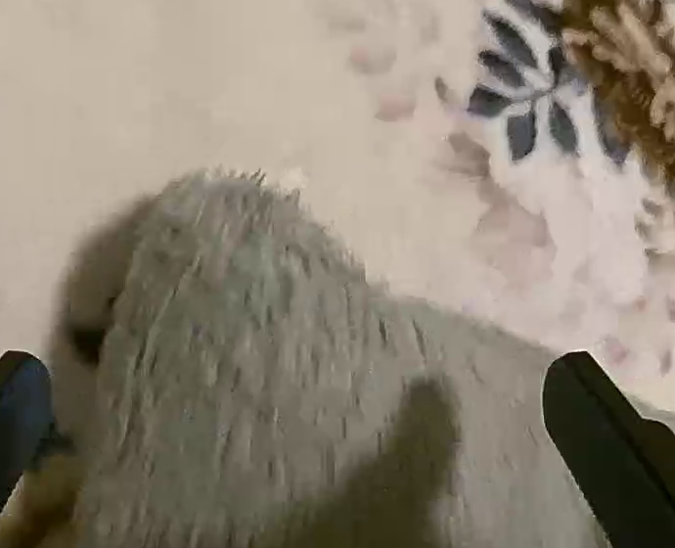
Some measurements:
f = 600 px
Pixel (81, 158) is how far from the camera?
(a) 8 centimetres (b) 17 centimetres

(b) 17 centimetres

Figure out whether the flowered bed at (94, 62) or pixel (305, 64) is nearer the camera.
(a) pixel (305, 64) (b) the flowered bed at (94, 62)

(b) the flowered bed at (94, 62)

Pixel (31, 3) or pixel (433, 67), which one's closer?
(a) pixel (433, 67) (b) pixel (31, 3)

(b) pixel (31, 3)

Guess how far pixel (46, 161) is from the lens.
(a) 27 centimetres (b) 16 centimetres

(b) 16 centimetres

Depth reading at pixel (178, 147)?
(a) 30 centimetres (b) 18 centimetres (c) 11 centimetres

(b) 18 centimetres

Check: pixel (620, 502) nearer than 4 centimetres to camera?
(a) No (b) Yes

(a) No

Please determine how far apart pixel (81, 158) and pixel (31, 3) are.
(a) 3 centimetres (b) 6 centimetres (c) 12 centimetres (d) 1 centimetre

(b) 6 centimetres

